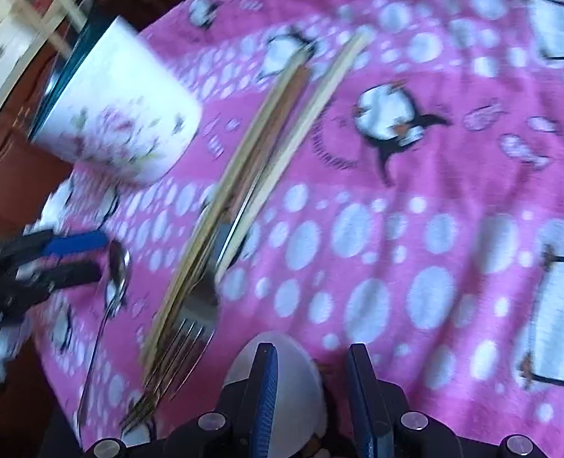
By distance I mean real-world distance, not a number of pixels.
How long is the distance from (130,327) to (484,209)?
0.723 ft

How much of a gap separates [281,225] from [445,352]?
97 millimetres

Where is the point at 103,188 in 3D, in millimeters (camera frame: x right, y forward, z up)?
(-200, 353, 49)

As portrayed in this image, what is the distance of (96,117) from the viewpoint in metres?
0.208

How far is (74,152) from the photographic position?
0.225 m

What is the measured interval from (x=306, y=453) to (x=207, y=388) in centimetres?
6.3

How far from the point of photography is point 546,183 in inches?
3.94

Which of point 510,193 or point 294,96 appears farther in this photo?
point 294,96

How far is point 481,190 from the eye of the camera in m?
0.116

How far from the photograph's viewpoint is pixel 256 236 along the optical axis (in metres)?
0.176

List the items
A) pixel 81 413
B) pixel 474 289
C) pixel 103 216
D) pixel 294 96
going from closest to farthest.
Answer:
pixel 474 289, pixel 294 96, pixel 81 413, pixel 103 216

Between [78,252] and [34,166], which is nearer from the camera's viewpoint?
[78,252]

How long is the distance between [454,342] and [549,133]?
0.093 m

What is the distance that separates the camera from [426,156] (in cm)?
13.7

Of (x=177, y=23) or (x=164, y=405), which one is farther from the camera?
(x=177, y=23)

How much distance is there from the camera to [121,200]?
30.6 cm

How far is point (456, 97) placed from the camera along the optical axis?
0.139 meters

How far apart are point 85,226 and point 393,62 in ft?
1.119

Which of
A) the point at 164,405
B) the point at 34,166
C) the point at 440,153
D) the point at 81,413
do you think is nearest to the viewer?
the point at 440,153

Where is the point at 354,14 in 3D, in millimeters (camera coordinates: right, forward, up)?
(45, 198, 146)

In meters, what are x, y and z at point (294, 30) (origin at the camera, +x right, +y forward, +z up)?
(0.007, 0.234, 0.152)

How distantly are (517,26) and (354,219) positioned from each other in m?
0.137

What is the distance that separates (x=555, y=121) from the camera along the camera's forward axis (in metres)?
0.106
